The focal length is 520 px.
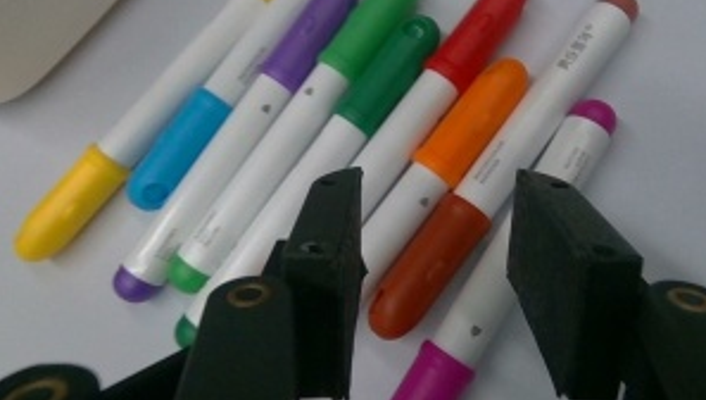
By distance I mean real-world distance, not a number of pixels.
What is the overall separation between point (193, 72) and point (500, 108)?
0.372 feet

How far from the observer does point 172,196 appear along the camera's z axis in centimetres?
18.5

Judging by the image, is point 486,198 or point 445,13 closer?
point 486,198

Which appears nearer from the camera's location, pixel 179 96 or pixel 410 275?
pixel 410 275

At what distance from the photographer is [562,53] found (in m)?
0.17

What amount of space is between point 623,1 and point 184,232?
0.17 meters

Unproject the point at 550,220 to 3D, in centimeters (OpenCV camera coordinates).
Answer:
(3.1, 0.3, 8.0)

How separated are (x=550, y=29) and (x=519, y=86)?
3.1 centimetres

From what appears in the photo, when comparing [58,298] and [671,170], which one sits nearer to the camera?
[671,170]

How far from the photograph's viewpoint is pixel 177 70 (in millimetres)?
196

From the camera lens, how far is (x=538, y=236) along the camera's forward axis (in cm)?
8.5

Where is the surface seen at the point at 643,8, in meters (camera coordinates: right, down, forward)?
(0.102, -0.067, 0.170)

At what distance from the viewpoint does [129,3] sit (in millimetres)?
225

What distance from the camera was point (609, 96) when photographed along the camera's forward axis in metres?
0.17

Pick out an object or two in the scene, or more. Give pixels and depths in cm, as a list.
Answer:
- magenta marker (490, 308): 15.2 cm

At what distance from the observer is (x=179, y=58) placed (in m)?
0.20

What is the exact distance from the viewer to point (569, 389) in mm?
73

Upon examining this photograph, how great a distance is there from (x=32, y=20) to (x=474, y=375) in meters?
0.20
